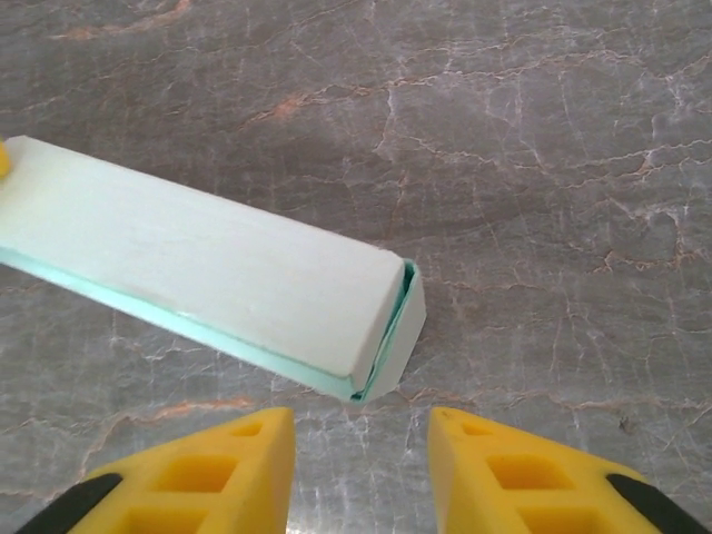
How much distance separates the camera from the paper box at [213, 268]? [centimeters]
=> ~12.6 cm
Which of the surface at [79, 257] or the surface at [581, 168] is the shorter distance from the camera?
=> the surface at [79, 257]
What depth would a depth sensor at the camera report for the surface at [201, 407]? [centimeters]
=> ~22.5 cm
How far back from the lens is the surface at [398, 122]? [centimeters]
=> ~24.4 cm
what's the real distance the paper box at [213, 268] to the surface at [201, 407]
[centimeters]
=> ~13.0 cm
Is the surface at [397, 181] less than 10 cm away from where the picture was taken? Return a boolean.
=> false
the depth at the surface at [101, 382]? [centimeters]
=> ~23.7 cm
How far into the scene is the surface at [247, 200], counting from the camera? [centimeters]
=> ~24.7 cm
